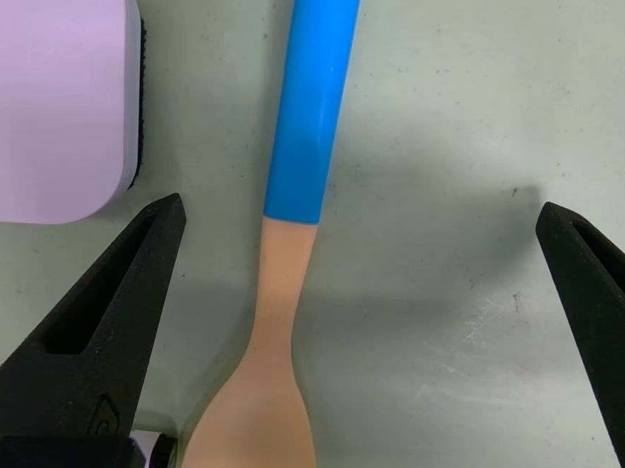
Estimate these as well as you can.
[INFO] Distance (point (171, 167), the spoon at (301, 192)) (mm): 40
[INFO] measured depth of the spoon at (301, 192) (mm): 121
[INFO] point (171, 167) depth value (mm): 133
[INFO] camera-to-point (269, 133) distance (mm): 130
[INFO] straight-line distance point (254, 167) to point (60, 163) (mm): 49
